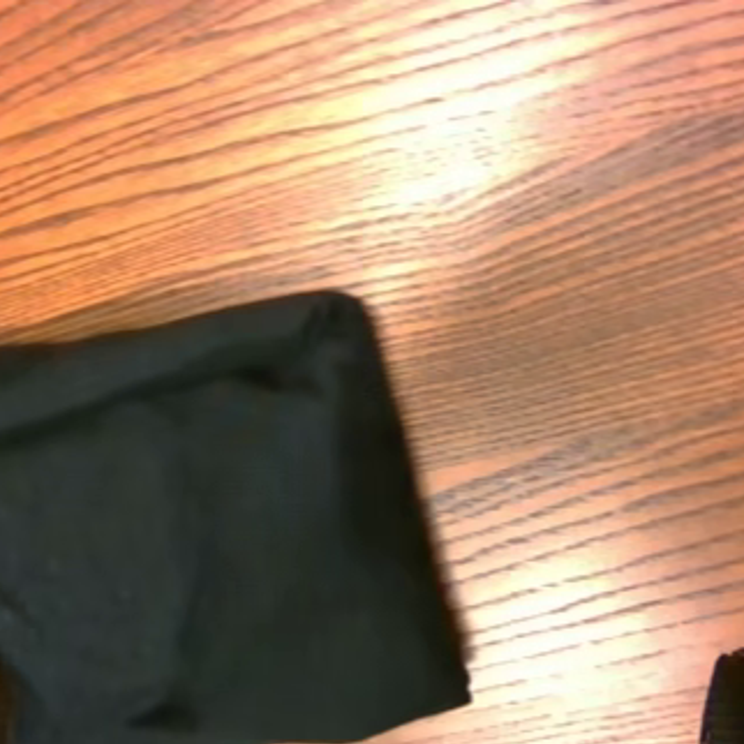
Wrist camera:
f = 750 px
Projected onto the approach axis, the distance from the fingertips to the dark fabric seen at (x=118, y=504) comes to 178 mm.
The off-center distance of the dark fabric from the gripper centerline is 93 mm to the left.
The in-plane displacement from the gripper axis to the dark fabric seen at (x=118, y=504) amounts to 93 mm to the left and 82 mm down.
